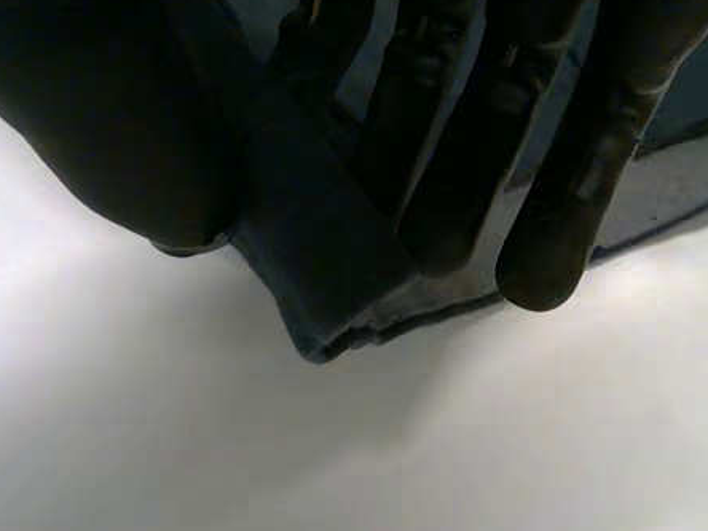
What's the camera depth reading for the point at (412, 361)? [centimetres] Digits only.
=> 19.5
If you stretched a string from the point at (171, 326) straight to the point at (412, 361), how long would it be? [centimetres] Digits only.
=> 7.3
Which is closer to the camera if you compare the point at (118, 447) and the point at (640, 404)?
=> point at (118, 447)
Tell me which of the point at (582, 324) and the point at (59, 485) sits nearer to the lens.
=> point at (59, 485)
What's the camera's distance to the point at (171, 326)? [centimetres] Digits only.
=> 17.5
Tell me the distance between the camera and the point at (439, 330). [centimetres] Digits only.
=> 20.3
